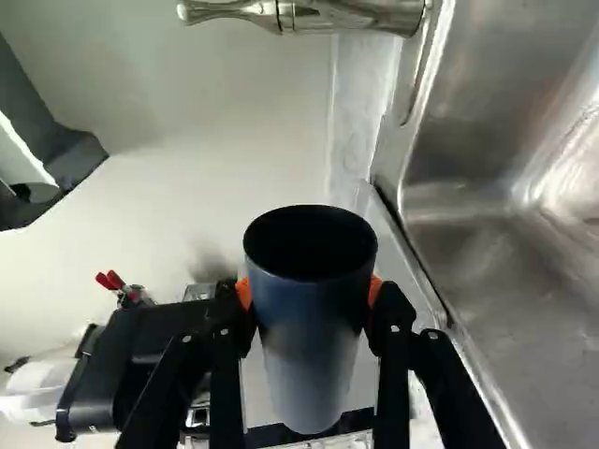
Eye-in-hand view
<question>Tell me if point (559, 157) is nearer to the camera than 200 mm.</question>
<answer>Nope</answer>
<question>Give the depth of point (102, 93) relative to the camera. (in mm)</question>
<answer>360 mm or so.</answer>
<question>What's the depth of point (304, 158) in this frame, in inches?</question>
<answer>Roughly 19.0 in from the viewpoint.</answer>
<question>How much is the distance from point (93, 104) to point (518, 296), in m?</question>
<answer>Roughly 0.691 m in a straight line.</answer>
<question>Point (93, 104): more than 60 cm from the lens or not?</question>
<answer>Nope</answer>
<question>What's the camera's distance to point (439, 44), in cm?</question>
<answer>Around 24.6 cm.</answer>
